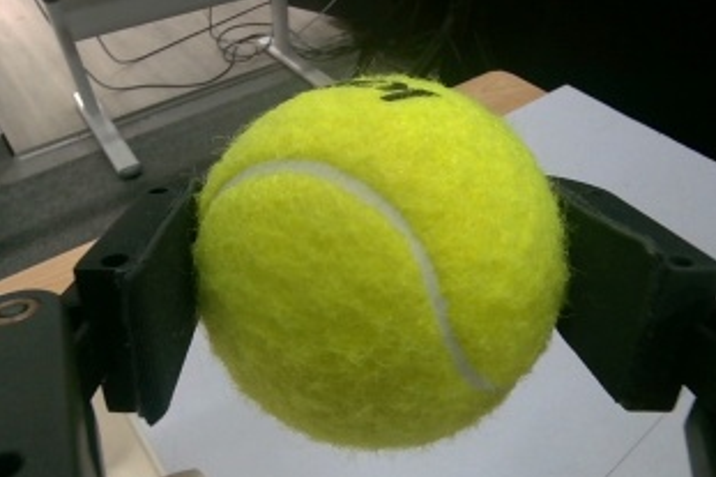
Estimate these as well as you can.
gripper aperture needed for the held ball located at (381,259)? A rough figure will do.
Around 7 cm
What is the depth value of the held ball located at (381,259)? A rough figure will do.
Around 8 cm
